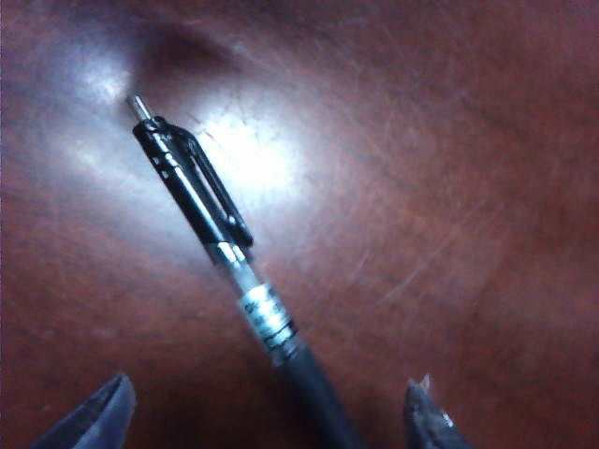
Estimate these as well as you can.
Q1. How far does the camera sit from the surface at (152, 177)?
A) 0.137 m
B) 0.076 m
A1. A

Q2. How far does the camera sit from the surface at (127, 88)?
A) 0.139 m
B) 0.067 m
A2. A

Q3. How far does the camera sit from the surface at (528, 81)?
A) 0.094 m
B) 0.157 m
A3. B

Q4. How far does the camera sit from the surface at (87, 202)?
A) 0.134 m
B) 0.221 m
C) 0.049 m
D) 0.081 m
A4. A

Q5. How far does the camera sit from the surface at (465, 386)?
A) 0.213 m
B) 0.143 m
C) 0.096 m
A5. B

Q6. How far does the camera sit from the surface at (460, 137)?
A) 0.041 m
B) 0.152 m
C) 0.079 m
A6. B

